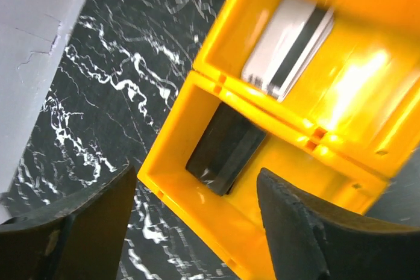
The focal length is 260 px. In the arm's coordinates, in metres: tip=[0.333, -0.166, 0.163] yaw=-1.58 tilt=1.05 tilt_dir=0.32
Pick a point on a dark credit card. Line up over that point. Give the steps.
Dark credit card: pixel (226, 149)
Going straight down, the gripper lands at: (264, 168)
Error right in the picture ≈ -0.037 m
Error up in the picture ≈ 0.022 m
Picture right, in the arm's axes = (cos(yaw), sin(yaw)) = (cos(-1.58), sin(-1.58)) = (-0.009, -1.000)
Picture up, in the arm's axes = (-sin(yaw), cos(yaw)) = (1.000, -0.009)
Move = error right × picture right + error up × picture up = -0.037 × (-0.009, -1.000) + 0.022 × (1.000, -0.009) = (0.022, 0.037) m
Goal = tip + move = (0.333, -0.166) + (0.022, 0.037) = (0.355, -0.129) m
Distance to move = √(0.022² + 0.037²) = 0.043 m
Lined up before moving (within 0.02 m)? 0.043 ≥ 0.02, so no
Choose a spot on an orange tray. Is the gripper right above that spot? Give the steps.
Orange tray: pixel (213, 218)
Going straight down, the gripper lands at: (264, 168)
Error right in the picture ≈ -0.036 m
Error up in the picture ≈ -0.046 m
Picture right, in the arm's axes = (cos(yaw), sin(yaw)) = (cos(-1.58), sin(-1.58)) = (-0.009, -1.000)
Picture up, in the arm's axes = (-sin(yaw), cos(yaw)) = (1.000, -0.009)
Move = error right × picture right + error up × picture up = -0.036 × (-0.009, -1.000) + (-0.046) × (1.000, -0.009) = (-0.046, 0.036) m
Goal = tip + move = (0.333, -0.166) + (-0.046, 0.036) = (0.287, -0.130) m
Distance to move = √((-0.046)² + 0.036²) = 0.058 m
Lined up (within 0.02 m)? 0.058 ≥ 0.02, so no
